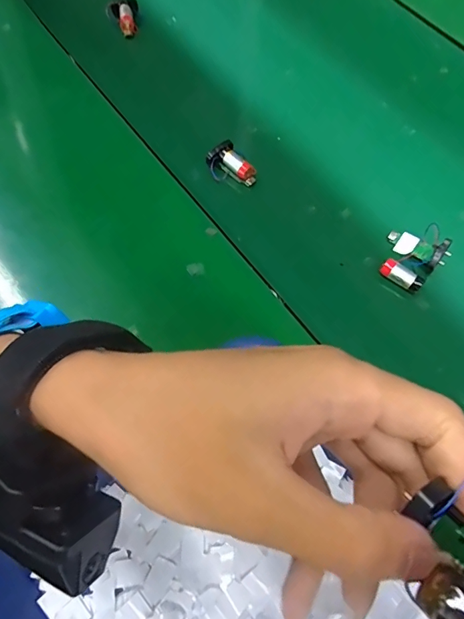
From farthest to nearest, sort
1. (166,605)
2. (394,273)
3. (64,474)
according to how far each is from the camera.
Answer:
(394,273) > (166,605) > (64,474)

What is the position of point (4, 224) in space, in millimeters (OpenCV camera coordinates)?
(-215, -81, 416)

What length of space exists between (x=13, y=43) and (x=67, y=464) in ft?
1.88

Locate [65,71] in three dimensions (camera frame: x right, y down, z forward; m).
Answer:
(-0.212, -0.303, 0.561)

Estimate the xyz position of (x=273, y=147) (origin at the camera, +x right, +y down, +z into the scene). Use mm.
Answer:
(44, -173, 469)

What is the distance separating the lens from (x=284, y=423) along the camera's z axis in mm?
129

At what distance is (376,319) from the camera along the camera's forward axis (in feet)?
1.33

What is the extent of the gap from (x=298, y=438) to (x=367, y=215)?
0.34m

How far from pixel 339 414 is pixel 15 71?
60.7cm

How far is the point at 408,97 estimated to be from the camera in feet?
1.74

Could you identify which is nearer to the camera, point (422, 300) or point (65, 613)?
point (65, 613)

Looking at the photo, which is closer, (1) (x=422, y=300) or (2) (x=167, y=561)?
(2) (x=167, y=561)

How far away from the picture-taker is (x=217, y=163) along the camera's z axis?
1.454ft

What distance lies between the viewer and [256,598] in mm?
267

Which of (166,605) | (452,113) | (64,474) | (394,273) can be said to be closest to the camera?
(64,474)

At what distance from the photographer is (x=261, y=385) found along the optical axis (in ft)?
0.43

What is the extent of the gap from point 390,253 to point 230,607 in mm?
312

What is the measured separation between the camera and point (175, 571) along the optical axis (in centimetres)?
28.1

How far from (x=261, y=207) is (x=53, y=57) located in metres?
0.35

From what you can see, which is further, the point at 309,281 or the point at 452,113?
the point at 452,113

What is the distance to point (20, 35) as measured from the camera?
1.772 feet

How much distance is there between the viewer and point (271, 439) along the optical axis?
130mm

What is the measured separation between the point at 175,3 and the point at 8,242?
15.89 inches
